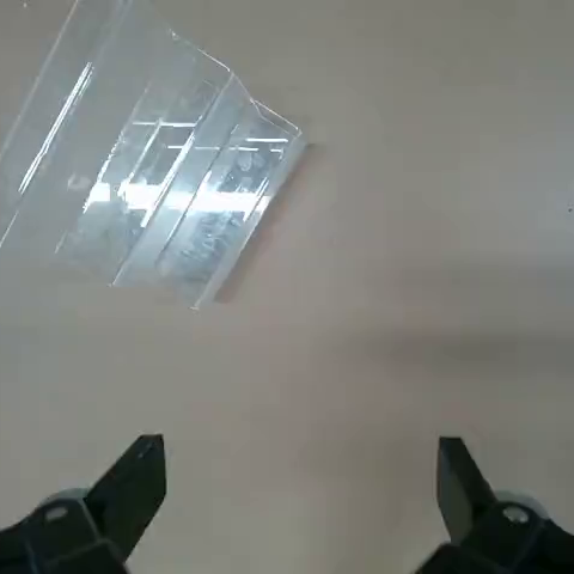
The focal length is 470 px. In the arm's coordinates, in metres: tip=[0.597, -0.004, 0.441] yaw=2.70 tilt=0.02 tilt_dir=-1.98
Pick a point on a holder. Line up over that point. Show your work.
Holder: pixel (140, 199)
Spot straight below the gripper: (328, 297)
Error right in the image ≈ -0.187 m
Error up in the image ≈ 0.114 m
Image right, in the arm's axes = (cos(yaw), sin(yaw)) = (cos(2.70), sin(2.70)) = (-0.904, 0.427)
Image up, in the arm's axes = (-sin(yaw), cos(yaw)) = (-0.427, -0.904)
Move = error right · image right + error up · image up = -0.187 · (-0.904, 0.427) + 0.114 · (-0.427, -0.904) = (0.120, -0.183) m
Target = tip + move = (0.597, -0.004) + (0.120, -0.183) = (0.717, -0.187) m
Length of the move = √(0.120² + (-0.183)²) = 0.219 m
Lined up before moving (within 0.02 m)? 0.219 ≥ 0.02, so no
